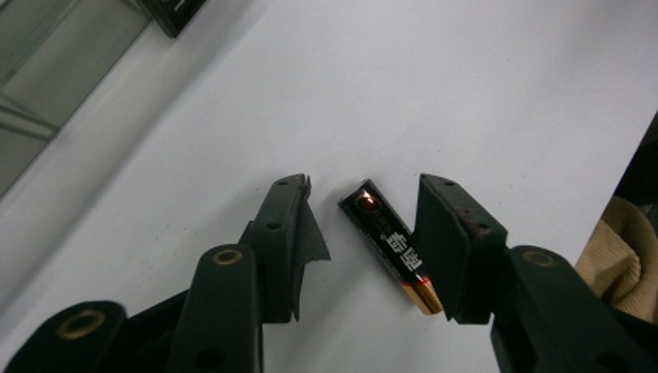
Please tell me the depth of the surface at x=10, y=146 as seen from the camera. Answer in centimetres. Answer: 9.0 centimetres.
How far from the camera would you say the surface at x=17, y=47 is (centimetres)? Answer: 7.2 centimetres.
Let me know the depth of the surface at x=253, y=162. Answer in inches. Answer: 4.5 inches.
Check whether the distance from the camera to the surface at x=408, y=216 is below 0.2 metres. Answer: Yes.
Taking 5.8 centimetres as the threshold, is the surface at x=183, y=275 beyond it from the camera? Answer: Yes.
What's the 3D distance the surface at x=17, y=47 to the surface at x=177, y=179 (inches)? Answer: 2.0 inches.
